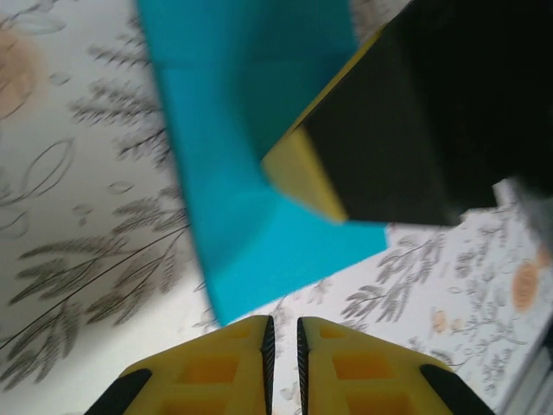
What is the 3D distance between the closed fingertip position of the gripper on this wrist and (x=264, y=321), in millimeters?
12

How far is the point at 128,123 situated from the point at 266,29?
6.8cm

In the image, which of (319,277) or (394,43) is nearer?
(394,43)

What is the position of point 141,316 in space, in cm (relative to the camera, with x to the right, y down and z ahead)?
(-4.9, 3.8, 11.7)

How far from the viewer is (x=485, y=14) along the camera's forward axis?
0.249ft

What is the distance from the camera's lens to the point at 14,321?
3.91 inches

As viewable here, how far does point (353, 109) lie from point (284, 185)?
0.146 feet

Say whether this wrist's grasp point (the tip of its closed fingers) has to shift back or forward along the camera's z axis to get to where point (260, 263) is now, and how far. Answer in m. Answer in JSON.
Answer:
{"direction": "forward", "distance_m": 0.044}

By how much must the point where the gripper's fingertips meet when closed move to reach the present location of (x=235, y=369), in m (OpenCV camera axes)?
(-0.010, -0.003, -0.029)

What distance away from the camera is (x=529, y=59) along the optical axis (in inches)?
3.01

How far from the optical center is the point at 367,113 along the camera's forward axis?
0.294 ft

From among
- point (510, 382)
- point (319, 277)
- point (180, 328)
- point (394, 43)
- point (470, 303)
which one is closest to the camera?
point (394, 43)

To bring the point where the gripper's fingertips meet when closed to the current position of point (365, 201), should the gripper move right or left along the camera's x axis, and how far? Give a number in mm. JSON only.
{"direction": "right", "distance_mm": 25}

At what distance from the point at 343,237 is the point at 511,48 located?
100 mm

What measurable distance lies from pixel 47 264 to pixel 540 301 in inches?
13.28

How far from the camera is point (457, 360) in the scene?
0.712ft

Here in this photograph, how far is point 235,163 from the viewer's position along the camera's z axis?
13.1 centimetres

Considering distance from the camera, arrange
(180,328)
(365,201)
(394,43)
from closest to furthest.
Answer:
1. (394,43)
2. (365,201)
3. (180,328)

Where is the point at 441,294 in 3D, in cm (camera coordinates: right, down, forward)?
(9.9, 5.3, 20.4)

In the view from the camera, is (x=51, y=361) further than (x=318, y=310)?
No

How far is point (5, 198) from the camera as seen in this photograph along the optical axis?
0.097m

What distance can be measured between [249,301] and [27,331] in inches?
2.89

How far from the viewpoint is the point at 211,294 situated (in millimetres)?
129

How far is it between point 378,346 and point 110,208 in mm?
92

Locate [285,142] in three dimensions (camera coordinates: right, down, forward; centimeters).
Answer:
(0.2, -2.1, 10.5)

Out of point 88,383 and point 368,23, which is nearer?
point 88,383

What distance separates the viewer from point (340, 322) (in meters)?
0.164
